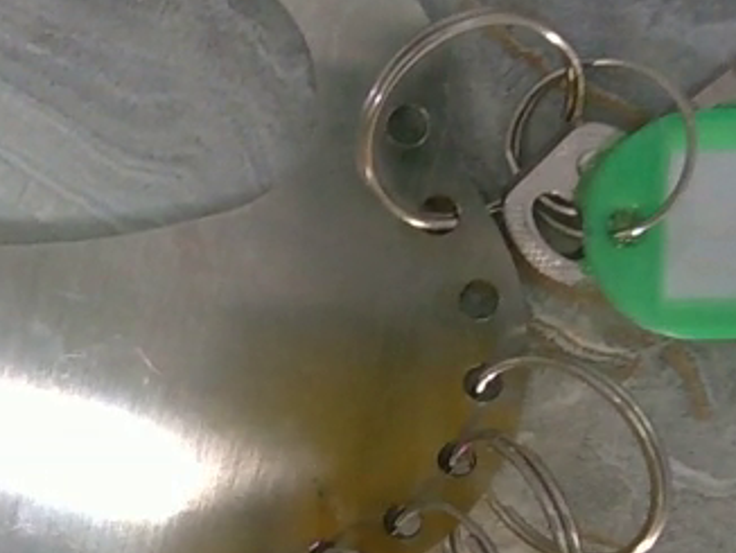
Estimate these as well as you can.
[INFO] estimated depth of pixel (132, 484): 10.4cm
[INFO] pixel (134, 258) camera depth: 10.0cm
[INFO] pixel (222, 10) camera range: 9.4cm
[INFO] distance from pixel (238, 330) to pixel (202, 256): 0.9cm
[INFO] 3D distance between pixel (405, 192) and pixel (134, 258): 3.2cm
